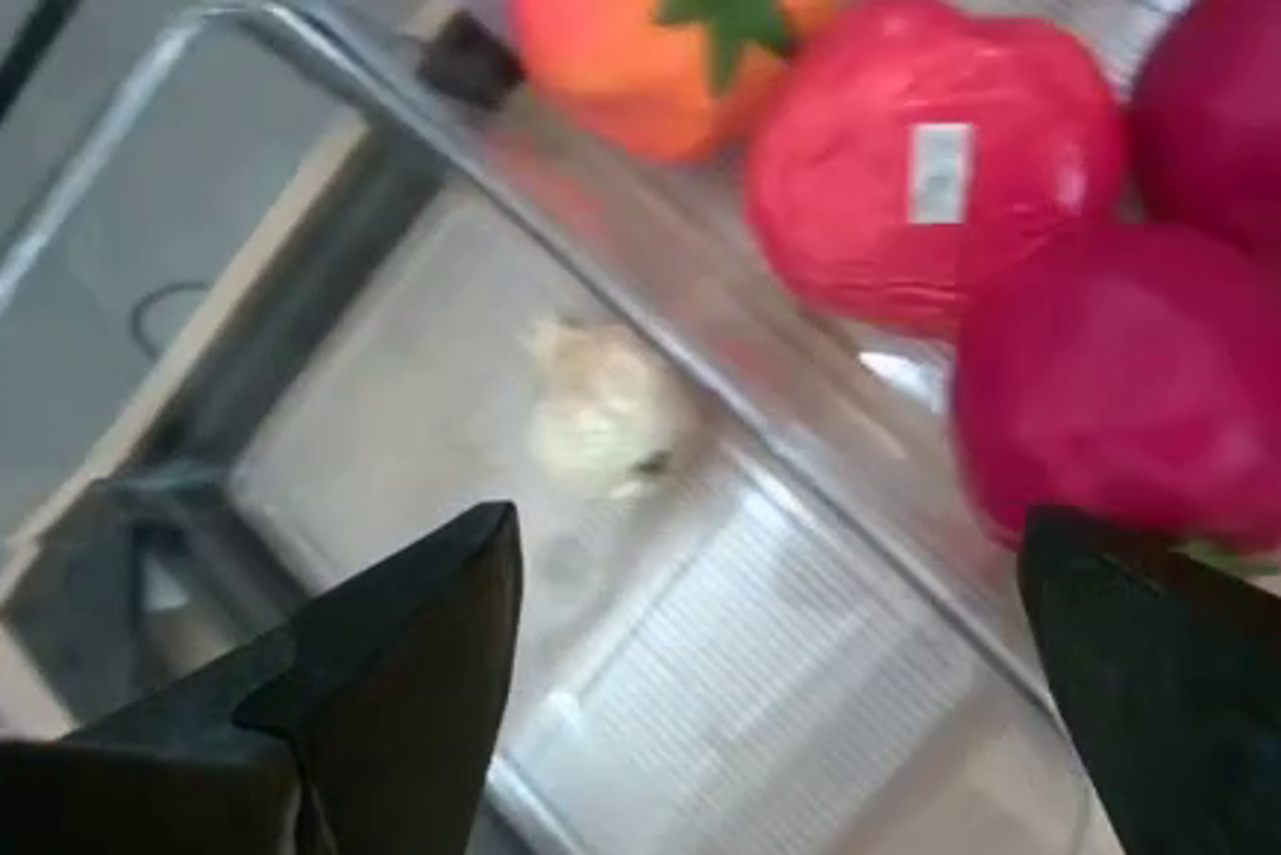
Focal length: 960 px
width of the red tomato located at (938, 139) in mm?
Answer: 76 millimetres
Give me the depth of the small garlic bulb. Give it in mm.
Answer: 234 millimetres
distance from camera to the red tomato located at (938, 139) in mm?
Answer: 188 millimetres
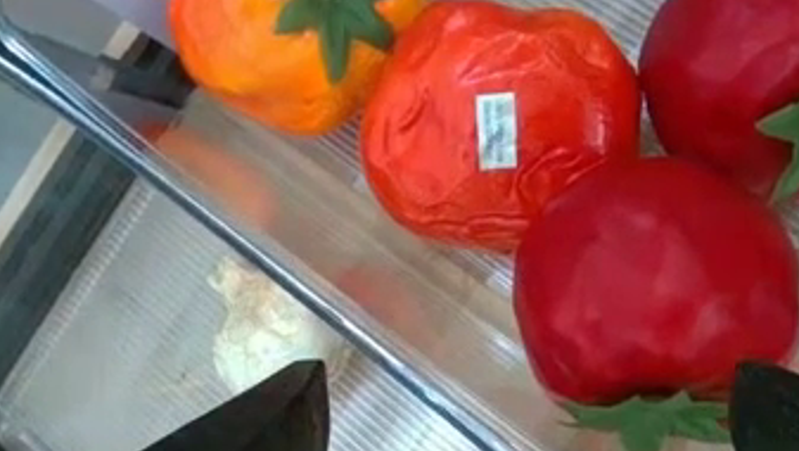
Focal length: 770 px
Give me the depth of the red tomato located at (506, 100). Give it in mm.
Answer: 201 millimetres
